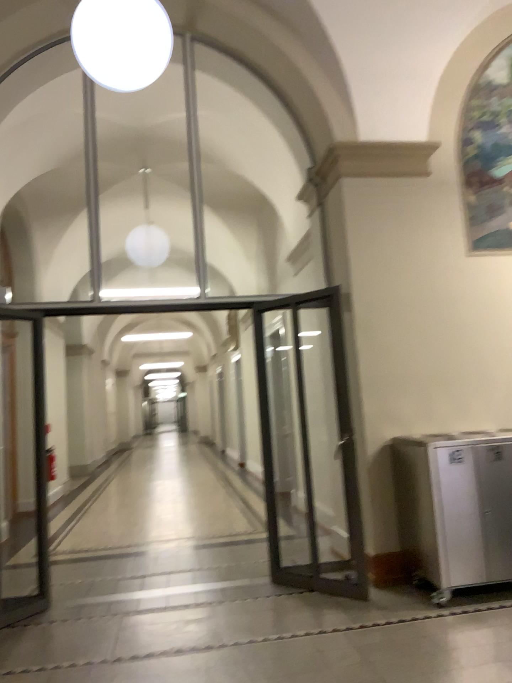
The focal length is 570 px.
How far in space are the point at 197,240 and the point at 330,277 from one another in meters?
1.09

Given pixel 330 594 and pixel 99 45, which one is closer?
pixel 99 45

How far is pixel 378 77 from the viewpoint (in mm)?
4492

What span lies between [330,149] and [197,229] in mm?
1347

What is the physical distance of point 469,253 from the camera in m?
4.55

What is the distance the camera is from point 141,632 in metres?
3.44

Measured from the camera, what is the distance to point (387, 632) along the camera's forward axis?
10.5 ft

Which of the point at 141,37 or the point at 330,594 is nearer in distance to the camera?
the point at 141,37

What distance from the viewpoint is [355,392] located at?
422 centimetres

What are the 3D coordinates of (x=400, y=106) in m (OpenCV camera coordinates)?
(1.17, -1.83, 4.56)

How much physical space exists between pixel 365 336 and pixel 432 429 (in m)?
0.86

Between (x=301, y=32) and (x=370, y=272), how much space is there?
1.95 metres

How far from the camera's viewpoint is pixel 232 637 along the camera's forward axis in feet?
10.7

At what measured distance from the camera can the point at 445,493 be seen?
11.6ft

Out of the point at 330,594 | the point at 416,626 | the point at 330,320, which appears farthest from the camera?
the point at 330,320

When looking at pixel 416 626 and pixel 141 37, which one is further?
pixel 416 626

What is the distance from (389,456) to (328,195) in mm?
2062

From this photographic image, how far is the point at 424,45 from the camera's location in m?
4.51

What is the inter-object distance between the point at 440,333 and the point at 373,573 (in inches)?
72.4

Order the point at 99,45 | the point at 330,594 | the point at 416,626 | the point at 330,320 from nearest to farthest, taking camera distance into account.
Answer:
the point at 99,45
the point at 416,626
the point at 330,594
the point at 330,320

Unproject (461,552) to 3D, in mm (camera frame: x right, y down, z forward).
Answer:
(1288, 1360, 3535)

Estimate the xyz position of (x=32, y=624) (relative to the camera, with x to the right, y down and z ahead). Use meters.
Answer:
(-1.45, 1.88, 3.68)

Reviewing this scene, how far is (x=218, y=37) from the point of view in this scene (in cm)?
463
